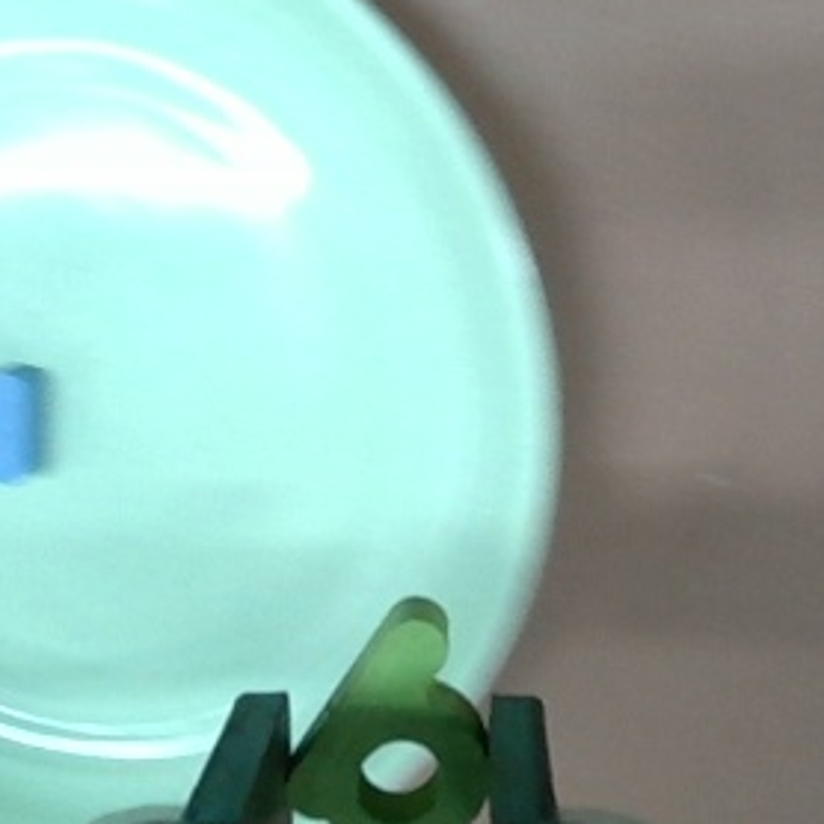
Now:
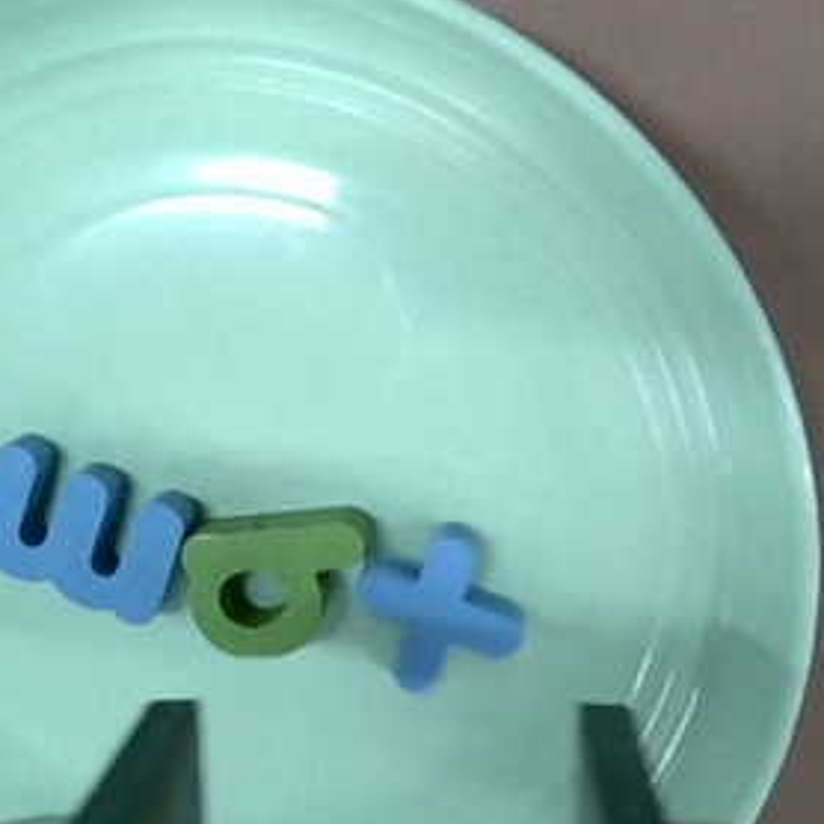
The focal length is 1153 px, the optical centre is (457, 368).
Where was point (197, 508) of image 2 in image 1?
[36, 372]
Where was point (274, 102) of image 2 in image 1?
[7, 5]
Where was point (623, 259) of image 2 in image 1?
[311, 61]
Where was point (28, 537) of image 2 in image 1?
out of view
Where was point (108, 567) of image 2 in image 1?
out of view
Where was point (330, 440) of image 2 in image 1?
[130, 289]
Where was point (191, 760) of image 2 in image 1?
on the gripper
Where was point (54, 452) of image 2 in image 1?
out of view
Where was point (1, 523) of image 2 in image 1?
out of view
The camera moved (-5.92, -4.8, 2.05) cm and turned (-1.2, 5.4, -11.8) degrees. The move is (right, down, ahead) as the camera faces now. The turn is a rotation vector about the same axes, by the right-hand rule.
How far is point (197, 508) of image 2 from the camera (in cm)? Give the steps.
Same point in image 1: (36, 372)
Lens distortion: small
Corrected for the turn = (36, 372) rotated by (1.2, -5.4, 11.8) degrees = (-81, 246)
Parallax in x = -81 - 197 = -278 px
Pixels from centre = -81 - 457 = -538 px
Depth = (focal length * move right - pixels from centre * move ahead) / parallax = (1153 * (-5.92) - (-538) * 2.05) / (-278) = (-6825.76 - (-1102.9)) / (-278) = -5722.86 / (-278) = 20.6 cm
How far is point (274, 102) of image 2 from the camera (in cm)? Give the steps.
Same point in image 1: (7, 5)
Lens distortion: small
Corrected for the turn = (7, 5) rotated by (1.2, -5.4, 11.8) degrees = (-35, -137)
Parallax in x = -35 - 274 = -309 px
Pixels from centre = -35 - 457 = -492 px
Depth = (focal length * move right - pixels from centre * move ahead) / parallax = (1153 * (-5.92) - (-492) * 2.05) / (-309) = (-6825.76 - (-1008.6)) / (-309) = -5817.16 / (-309) = 18.8 cm
